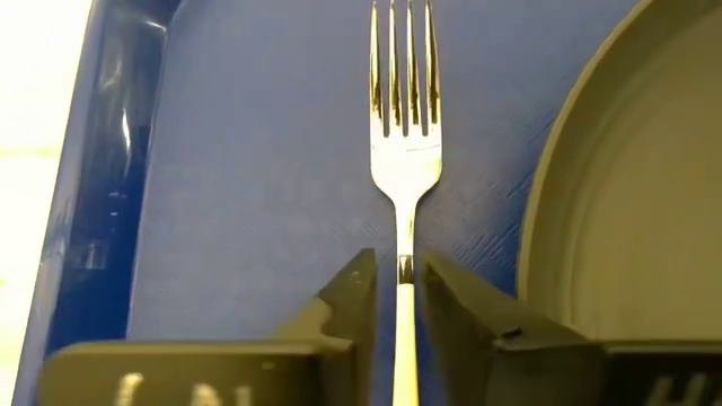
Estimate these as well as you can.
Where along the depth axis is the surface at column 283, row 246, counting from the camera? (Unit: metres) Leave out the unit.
0.137
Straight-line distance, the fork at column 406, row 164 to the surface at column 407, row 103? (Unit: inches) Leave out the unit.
1.0
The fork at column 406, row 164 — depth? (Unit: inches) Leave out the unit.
5.0
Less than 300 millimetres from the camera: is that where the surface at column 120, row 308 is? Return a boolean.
True
